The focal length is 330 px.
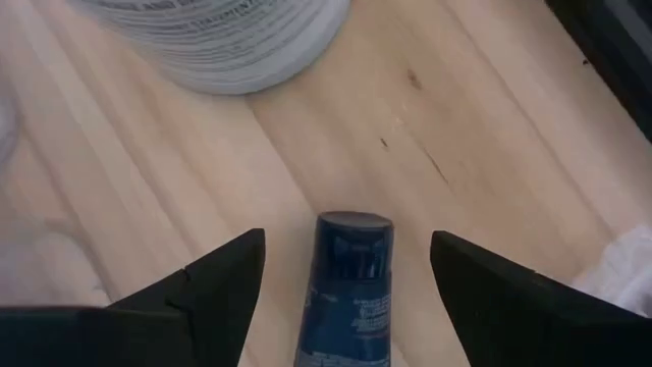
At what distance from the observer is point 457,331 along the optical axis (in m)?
0.089

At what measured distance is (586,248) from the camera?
0.131 m

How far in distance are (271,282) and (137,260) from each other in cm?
6.0

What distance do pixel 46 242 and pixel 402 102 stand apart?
0.169 m

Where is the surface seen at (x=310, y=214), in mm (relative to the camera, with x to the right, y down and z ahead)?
(-6, 12, 140)

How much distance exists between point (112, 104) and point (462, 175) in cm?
15.6

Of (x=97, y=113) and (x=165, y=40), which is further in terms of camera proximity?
(x=97, y=113)

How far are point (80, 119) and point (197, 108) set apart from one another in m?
0.055

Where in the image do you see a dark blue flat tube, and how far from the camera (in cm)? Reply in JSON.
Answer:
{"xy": [346, 296], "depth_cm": 11.2}

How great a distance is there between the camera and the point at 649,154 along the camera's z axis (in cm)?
13.0

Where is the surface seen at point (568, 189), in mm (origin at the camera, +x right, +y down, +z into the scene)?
(99, 1, 132)

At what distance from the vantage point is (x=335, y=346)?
115 mm

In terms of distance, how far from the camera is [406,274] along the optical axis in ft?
0.446

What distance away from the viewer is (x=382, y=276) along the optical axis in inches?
4.47

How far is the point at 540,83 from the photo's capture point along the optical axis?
0.135 meters

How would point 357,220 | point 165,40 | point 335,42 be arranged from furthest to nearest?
point 335,42 > point 357,220 > point 165,40

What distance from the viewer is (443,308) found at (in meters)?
0.134
